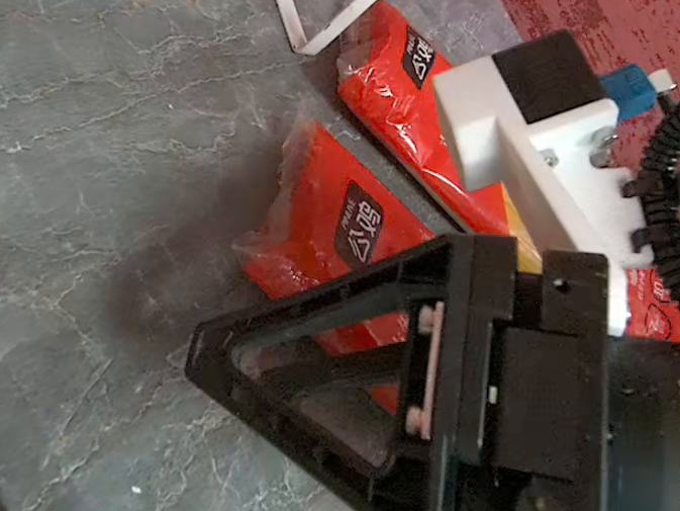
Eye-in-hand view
Prompt: Range to the spot at pixel (382, 262) in m? Just the number.
Response: 0.171

Prompt: Which is the more faraway one, the spot at pixel (239, 486) or the spot at pixel (244, 60)?
Response: spot at pixel (244, 60)

Prompt: Depth of the spot at pixel (124, 129) from the viewer in m? Just the number.
Response: 0.250

Prompt: So how far away from us is the spot at pixel (567, 166) in this picture in m? Just the number.
Response: 0.205

Prompt: Which one's further back, the spot at pixel (551, 404) or the spot at pixel (16, 370)?
Response: spot at pixel (16, 370)

